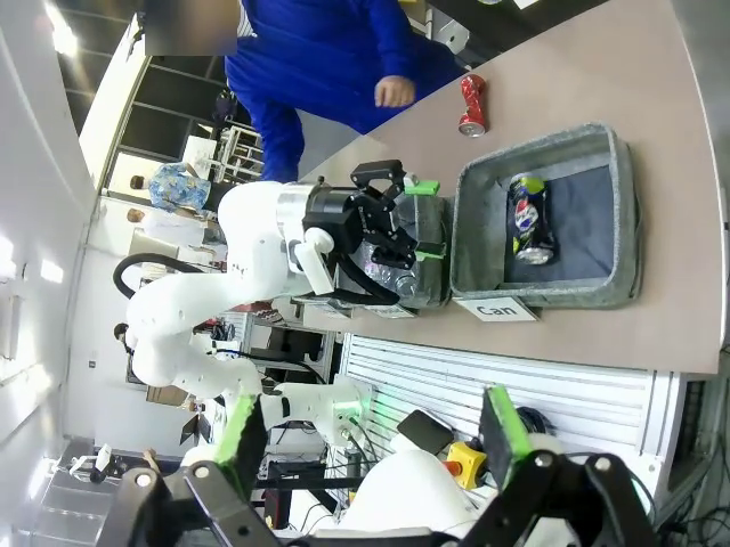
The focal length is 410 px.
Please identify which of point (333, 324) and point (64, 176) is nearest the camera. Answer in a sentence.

From the camera's viewpoint, the closer of point (333, 324) and point (64, 176) is point (333, 324).

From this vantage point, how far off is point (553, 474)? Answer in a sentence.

The camera depth at point (553, 474) is 88 millimetres.

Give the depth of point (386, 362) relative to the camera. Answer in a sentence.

The distance between the lens and point (386, 362) is 1129 millimetres.

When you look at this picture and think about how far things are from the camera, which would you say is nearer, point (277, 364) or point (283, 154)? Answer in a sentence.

Comparing point (277, 364) with point (283, 154), the nearer to the camera is point (283, 154).

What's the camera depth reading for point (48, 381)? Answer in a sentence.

Point (48, 381) has a depth from the camera of 3783 millimetres.

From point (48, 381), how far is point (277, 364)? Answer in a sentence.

Point (48, 381) and point (277, 364) are 3544 millimetres apart.

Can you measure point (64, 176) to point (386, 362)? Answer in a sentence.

The distance from point (64, 176) to point (386, 362) is 4040 millimetres.

